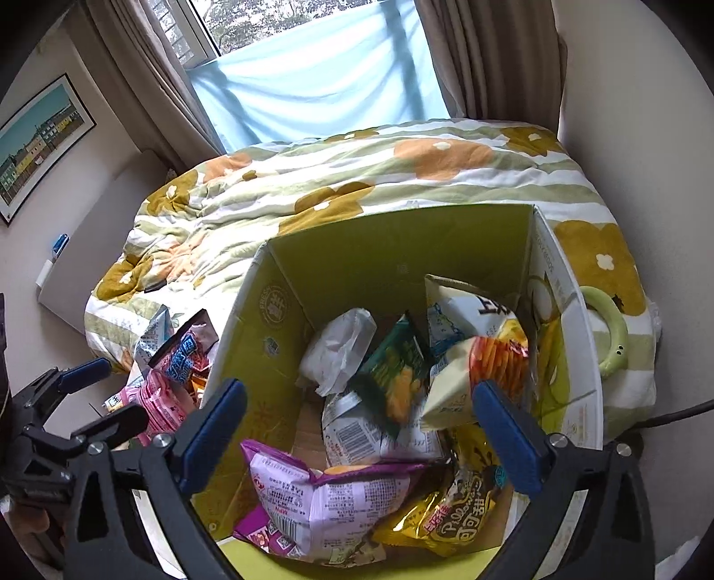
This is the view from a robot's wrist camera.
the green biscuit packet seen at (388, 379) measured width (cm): 5
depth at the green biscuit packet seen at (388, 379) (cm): 19
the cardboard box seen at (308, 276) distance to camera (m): 0.28
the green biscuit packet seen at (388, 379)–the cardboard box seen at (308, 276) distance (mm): 137
